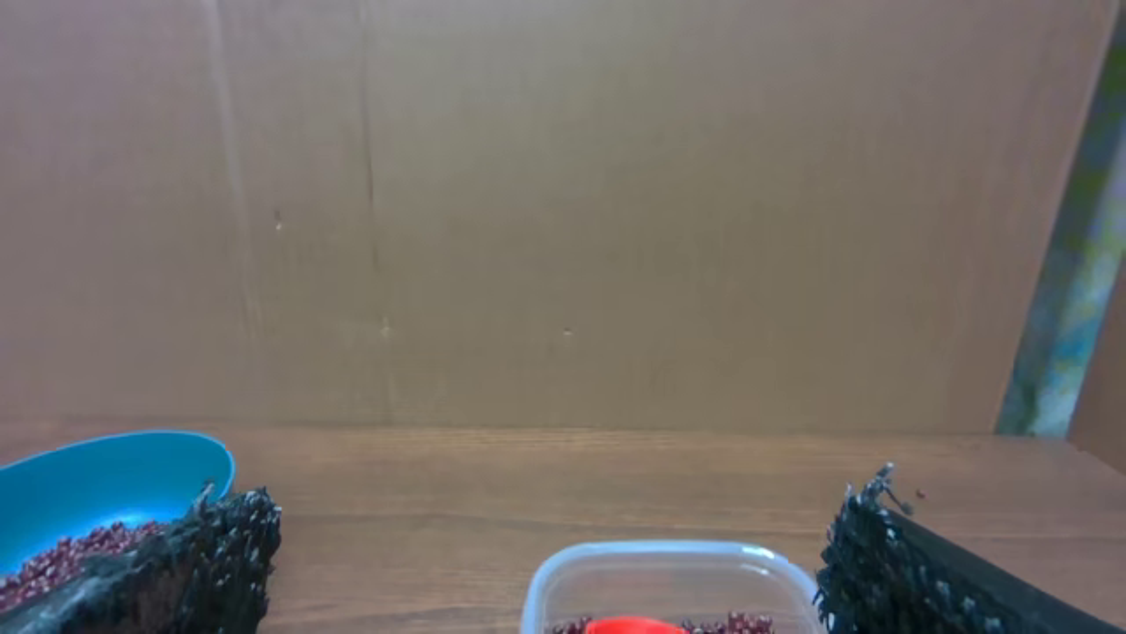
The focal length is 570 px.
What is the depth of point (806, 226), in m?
0.555
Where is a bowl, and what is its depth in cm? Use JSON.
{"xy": [127, 478], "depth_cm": 39.8}
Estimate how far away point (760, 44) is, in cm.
50.7
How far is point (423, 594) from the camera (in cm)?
39.9
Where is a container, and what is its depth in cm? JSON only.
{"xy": [671, 582], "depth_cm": 33.8}
